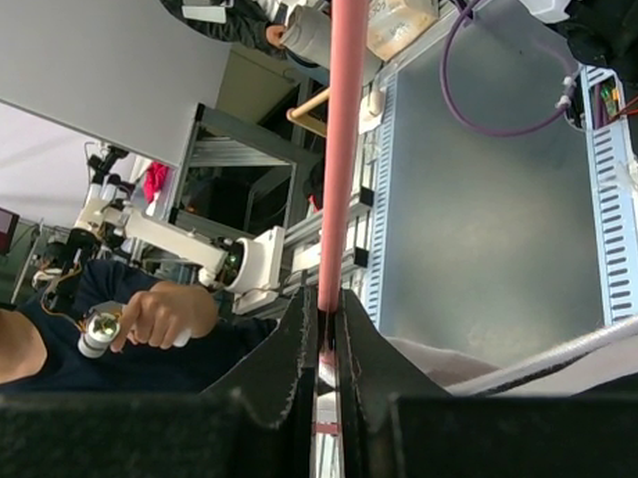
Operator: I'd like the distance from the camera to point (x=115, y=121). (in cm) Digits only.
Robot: 204.2
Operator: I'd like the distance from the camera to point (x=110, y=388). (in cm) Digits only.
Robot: 98.5
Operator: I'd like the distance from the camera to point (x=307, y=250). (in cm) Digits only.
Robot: 99.5
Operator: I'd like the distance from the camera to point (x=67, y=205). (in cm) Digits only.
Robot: 295.6
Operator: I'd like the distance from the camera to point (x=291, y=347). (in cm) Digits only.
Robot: 9.7
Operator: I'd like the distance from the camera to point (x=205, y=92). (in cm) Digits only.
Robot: 226.8
